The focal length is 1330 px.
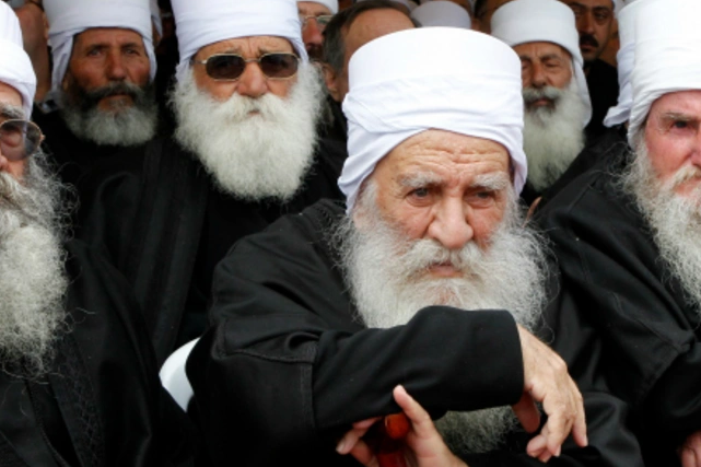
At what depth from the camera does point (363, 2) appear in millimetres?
6722

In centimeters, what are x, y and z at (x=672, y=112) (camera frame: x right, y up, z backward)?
(106, 40, -443)

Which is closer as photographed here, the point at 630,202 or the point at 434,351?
the point at 434,351

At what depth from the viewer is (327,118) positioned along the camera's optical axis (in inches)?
249

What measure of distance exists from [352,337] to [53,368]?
89cm

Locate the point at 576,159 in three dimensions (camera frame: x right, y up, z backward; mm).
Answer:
(995, 327, -5882)

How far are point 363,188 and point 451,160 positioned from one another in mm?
311

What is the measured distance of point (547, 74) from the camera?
7.47 meters

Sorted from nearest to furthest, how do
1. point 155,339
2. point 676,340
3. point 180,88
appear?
point 676,340 → point 155,339 → point 180,88

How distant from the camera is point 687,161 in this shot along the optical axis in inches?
172

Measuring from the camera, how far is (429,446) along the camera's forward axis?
3.19 meters

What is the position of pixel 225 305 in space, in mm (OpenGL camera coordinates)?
(-328, -190, -3508)

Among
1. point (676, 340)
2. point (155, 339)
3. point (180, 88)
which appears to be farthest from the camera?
point (180, 88)

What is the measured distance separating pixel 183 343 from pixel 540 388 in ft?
6.64

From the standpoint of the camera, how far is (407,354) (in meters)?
3.15

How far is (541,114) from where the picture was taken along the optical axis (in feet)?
23.8

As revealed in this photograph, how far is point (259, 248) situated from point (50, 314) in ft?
1.98

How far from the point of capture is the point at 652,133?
4.49 metres

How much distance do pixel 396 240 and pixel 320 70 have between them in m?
2.99

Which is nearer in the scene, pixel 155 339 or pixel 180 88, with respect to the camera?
pixel 155 339

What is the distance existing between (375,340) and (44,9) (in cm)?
440

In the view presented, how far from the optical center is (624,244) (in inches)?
162

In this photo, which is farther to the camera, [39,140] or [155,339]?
[155,339]
